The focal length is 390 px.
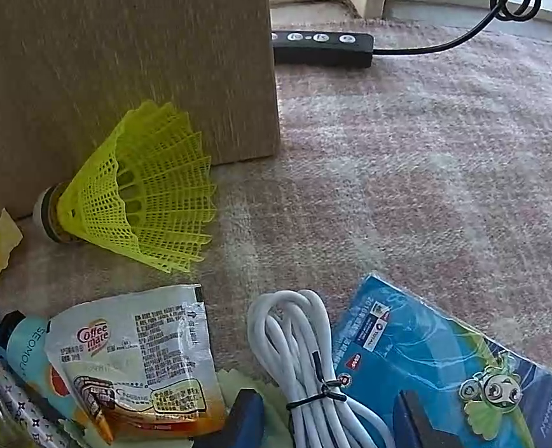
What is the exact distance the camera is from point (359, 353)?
12.3 cm

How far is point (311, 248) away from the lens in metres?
0.15

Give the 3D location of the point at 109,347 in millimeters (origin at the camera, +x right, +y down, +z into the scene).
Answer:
(-58, 39, 120)

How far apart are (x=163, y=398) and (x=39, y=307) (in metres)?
0.08

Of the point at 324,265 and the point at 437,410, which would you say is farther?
the point at 324,265

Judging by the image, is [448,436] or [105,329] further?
[105,329]

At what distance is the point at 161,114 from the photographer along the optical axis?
131 mm

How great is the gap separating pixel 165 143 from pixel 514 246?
0.15 meters

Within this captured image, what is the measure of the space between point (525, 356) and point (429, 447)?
7.6cm

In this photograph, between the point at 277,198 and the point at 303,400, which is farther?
the point at 277,198

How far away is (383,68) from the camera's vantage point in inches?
7.73

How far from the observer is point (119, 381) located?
11.2cm

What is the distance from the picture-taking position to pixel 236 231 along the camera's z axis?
0.15 metres

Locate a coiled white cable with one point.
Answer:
[330,407]

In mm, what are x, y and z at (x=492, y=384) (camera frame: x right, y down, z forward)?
(74, 53, 111)

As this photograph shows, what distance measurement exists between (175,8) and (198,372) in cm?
11.9

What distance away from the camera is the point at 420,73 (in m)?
0.20

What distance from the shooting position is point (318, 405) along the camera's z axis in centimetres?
10.4
